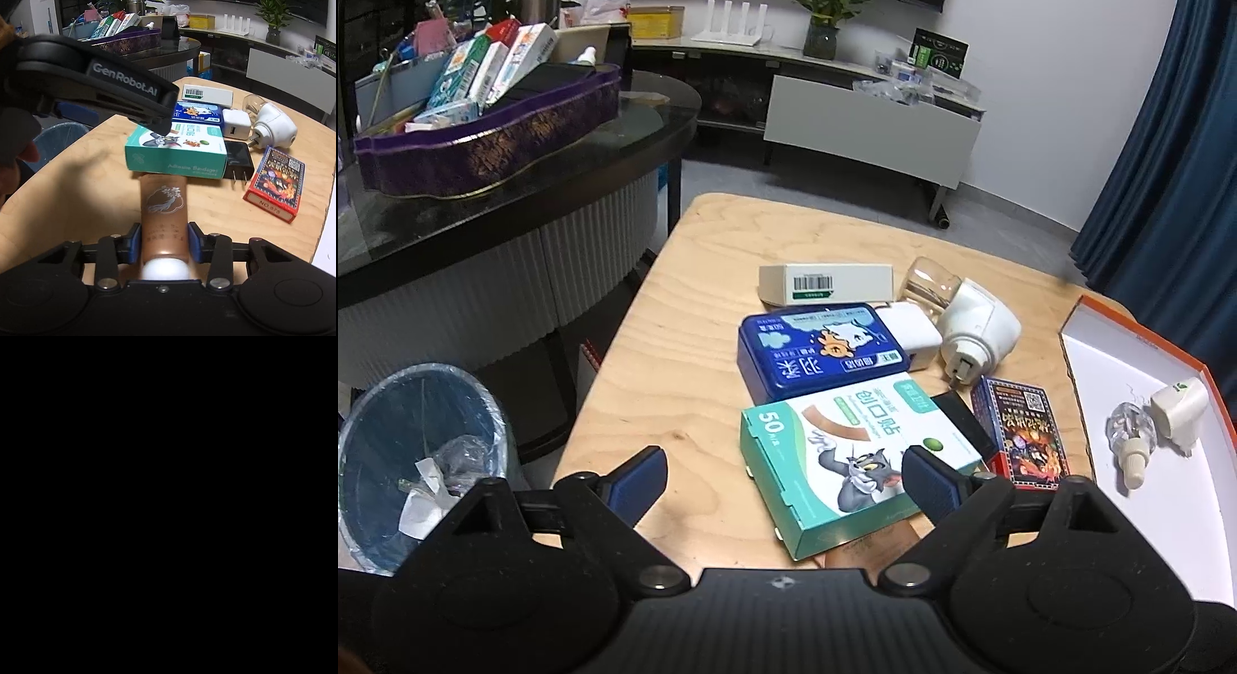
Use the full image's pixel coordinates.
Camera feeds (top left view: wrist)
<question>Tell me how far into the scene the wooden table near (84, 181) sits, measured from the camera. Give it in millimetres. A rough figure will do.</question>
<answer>209</answer>
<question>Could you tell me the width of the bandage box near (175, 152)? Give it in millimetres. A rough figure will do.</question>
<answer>99</answer>
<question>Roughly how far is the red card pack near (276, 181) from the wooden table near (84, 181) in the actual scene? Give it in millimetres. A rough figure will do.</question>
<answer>213</answer>
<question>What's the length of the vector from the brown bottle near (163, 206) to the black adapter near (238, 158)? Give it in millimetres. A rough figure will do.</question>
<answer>105</answer>
